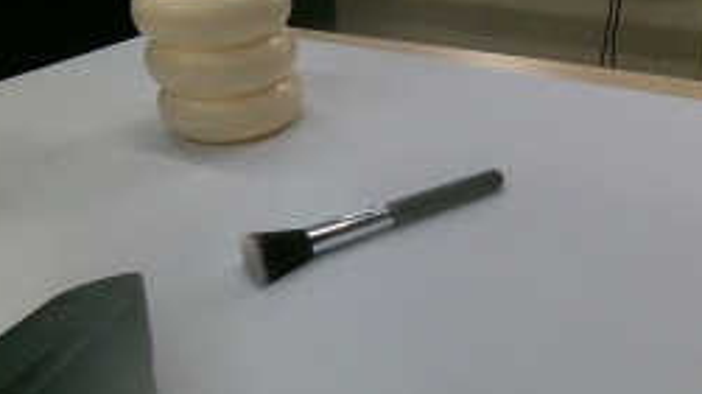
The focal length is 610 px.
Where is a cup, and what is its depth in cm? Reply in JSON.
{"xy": [219, 54], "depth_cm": 37.9}
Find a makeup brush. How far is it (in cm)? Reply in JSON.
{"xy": [278, 250], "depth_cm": 28.4}
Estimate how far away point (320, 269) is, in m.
0.290
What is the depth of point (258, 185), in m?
0.363
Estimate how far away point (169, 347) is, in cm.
25.1
